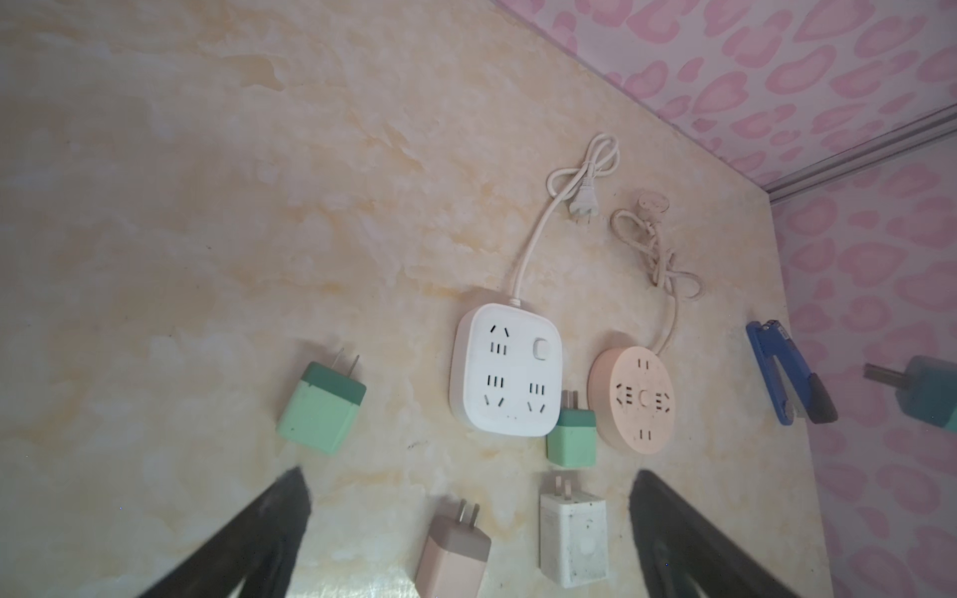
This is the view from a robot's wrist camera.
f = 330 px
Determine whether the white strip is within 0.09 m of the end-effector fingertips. No.
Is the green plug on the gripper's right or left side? Left.
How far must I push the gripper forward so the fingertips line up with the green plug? 0.101 m.
